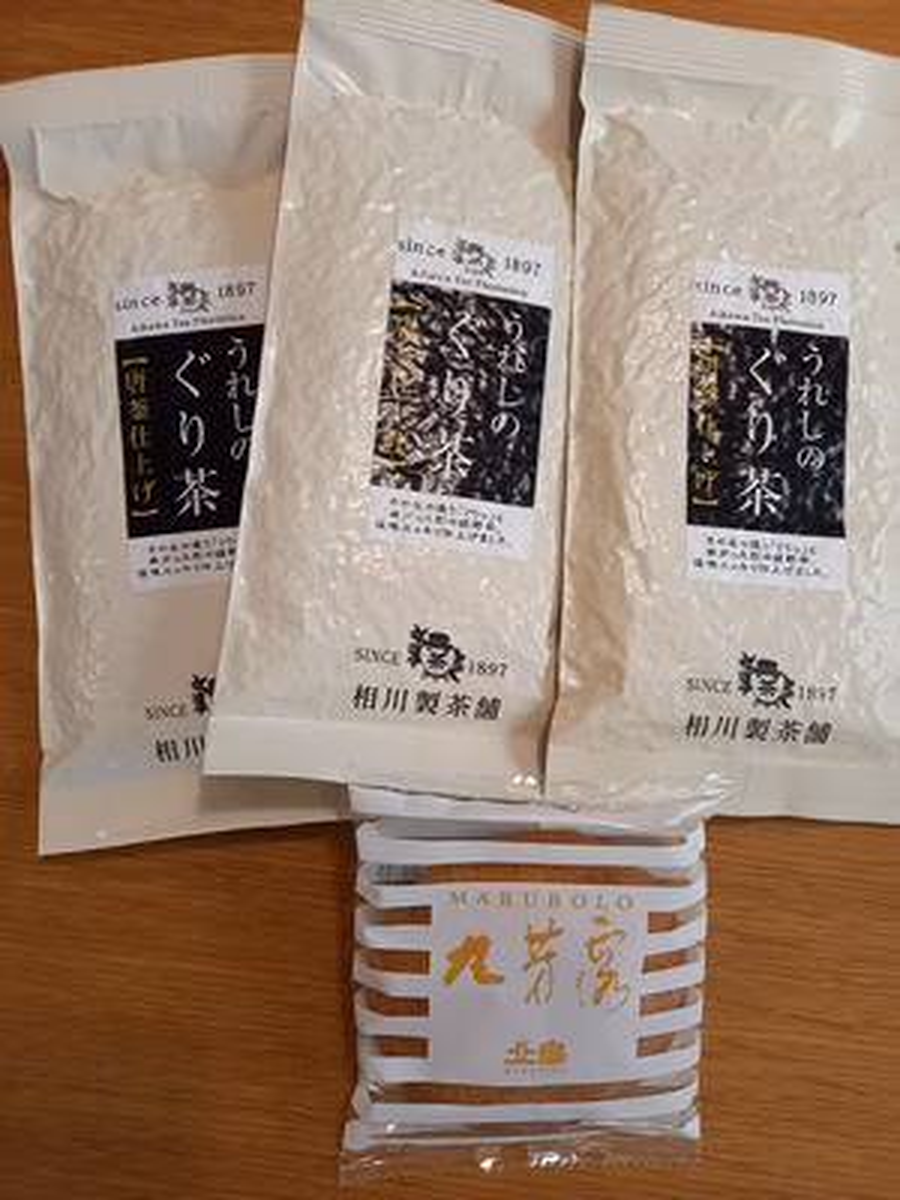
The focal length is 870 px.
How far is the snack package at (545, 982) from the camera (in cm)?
22.7
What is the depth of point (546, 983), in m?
0.22
